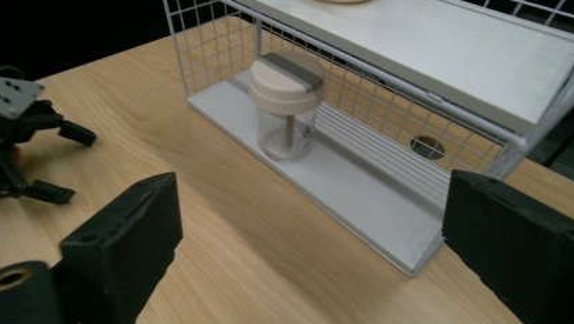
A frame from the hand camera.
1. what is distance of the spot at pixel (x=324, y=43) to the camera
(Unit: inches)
9.3
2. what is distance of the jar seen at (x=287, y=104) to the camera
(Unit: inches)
11.8
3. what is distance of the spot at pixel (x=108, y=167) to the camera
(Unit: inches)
15.2
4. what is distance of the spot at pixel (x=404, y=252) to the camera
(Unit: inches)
12.0
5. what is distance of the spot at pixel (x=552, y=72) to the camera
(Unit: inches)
7.8
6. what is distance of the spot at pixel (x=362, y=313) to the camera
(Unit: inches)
11.1
